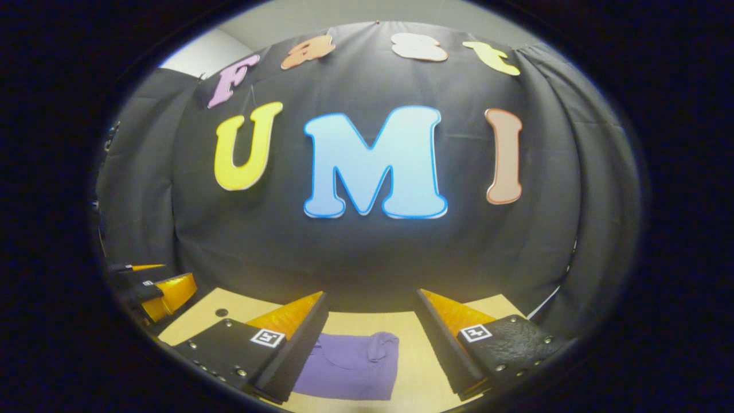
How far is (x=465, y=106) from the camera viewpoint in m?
0.394

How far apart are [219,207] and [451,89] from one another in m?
0.850

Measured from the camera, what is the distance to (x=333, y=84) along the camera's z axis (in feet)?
1.315

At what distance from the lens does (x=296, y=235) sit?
45.5cm

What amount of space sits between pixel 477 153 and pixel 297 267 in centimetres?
61.2

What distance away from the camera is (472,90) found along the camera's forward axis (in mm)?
378

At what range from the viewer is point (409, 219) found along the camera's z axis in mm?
436

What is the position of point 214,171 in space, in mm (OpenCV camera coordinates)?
(-525, -155, 449)

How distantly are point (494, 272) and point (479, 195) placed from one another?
0.996ft

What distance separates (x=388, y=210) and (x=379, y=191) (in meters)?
0.055

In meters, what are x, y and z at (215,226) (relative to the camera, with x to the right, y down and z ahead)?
(-0.547, 0.064, 0.485)

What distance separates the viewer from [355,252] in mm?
452

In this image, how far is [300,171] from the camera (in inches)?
17.05

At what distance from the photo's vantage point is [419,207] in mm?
428
